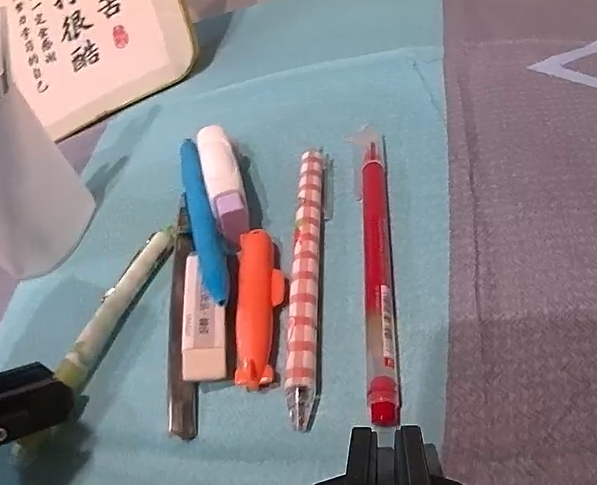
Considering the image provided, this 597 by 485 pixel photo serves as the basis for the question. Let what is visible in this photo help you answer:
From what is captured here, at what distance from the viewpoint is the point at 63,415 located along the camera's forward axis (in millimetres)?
169

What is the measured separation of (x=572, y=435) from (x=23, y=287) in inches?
11.40

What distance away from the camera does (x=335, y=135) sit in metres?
0.239

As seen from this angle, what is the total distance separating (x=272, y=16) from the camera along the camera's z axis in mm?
405

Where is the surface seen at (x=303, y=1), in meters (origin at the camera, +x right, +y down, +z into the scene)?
(-0.003, -0.226, 0.411)

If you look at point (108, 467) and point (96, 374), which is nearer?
point (108, 467)

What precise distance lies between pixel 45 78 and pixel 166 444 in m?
0.353

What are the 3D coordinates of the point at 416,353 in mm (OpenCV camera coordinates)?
(37, 35, 146)

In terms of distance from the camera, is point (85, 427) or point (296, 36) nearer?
point (85, 427)

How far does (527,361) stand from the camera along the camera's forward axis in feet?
0.427

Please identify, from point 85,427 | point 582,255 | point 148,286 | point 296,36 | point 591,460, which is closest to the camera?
point 591,460

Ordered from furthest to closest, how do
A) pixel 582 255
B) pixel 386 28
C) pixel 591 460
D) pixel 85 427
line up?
pixel 386 28
pixel 85 427
pixel 582 255
pixel 591 460

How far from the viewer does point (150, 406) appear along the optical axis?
16.8 centimetres

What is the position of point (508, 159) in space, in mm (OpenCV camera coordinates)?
(88, -38, 190)

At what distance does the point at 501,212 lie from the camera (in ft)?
0.565

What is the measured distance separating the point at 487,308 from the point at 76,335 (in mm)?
183

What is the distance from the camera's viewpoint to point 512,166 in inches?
7.37

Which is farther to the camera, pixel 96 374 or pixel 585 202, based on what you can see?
pixel 96 374

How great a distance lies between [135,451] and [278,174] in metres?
0.140

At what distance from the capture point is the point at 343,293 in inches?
6.77

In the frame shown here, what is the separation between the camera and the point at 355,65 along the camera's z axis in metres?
0.286

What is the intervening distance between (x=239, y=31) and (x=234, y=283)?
0.301 meters

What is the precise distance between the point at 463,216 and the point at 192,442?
0.130 meters
